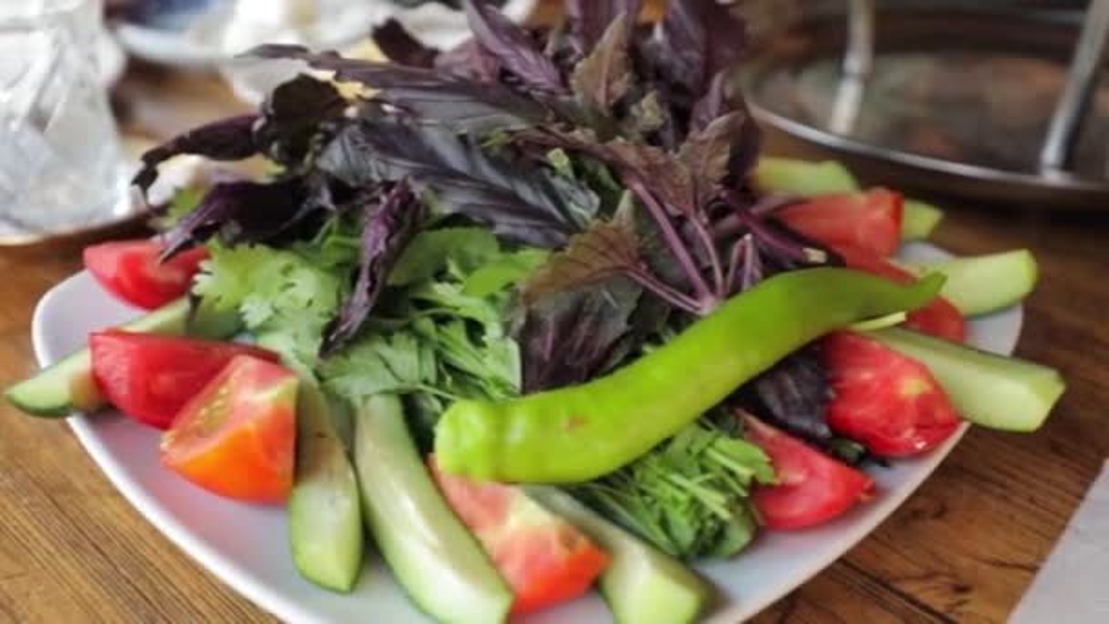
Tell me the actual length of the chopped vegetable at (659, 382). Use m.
0.142 metres
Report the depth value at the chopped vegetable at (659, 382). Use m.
0.497 metres
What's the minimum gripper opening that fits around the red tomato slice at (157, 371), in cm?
2.8 centimetres
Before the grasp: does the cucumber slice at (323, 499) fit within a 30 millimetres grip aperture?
yep
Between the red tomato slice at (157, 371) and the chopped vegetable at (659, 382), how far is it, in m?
0.154 metres
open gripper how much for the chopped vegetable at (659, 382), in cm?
2.1 centimetres
